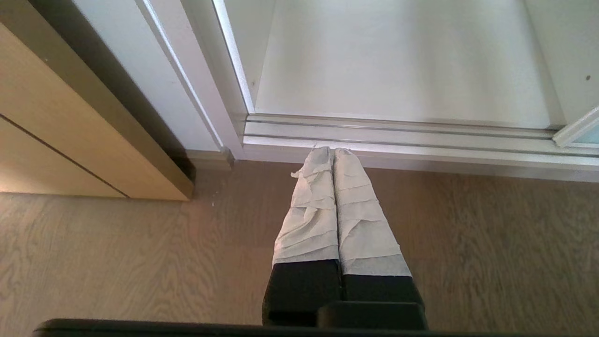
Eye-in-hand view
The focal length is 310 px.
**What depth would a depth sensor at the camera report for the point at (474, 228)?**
70.9 centimeters.

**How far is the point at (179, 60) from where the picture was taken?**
47.5 centimeters.

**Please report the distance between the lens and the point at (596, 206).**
72.4 centimeters.

